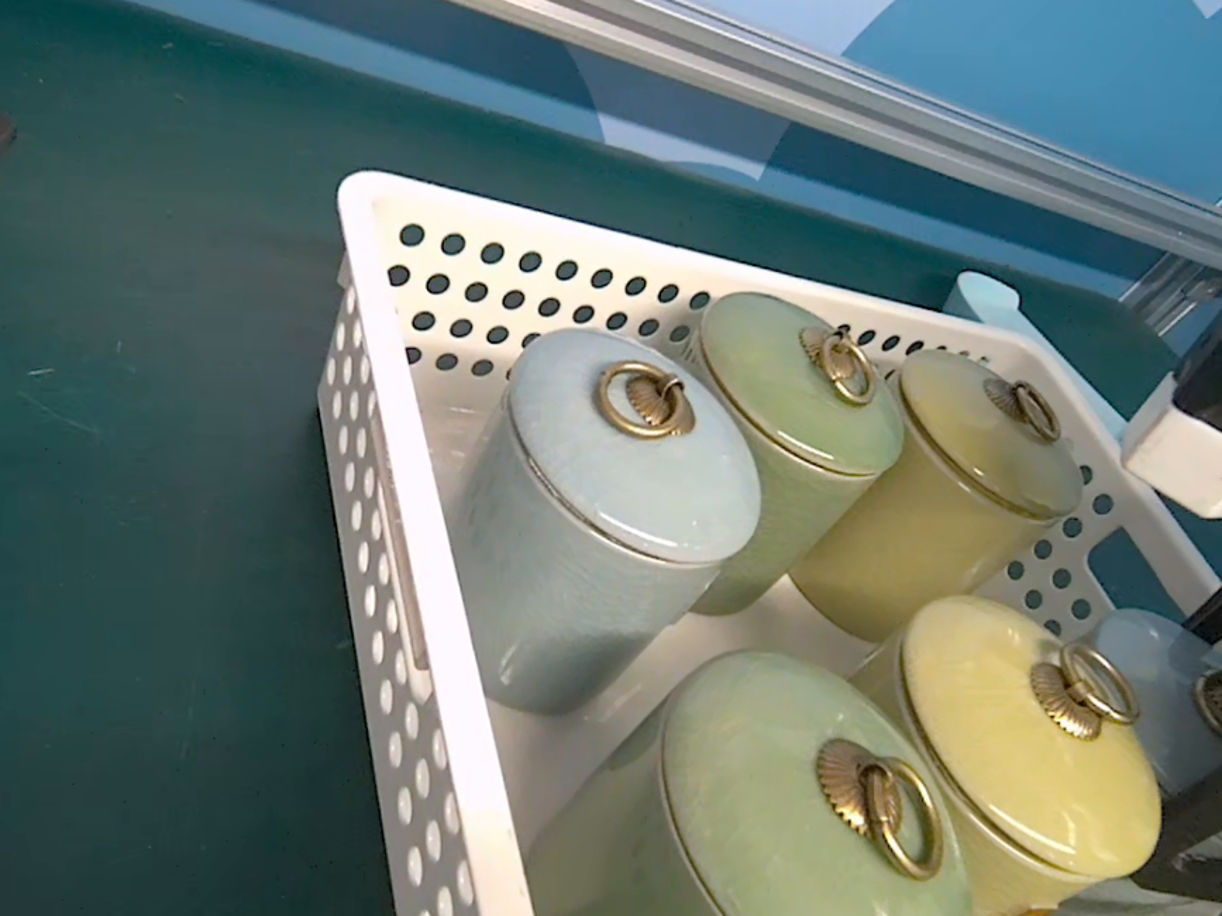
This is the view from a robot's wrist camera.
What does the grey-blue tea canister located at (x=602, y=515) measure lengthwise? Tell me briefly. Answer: Around 10.4 centimetres, longest side.
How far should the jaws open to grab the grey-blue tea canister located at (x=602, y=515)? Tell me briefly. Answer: Something like 6.8 centimetres.
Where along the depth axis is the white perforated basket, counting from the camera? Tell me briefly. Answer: Looks like 32.0 centimetres.
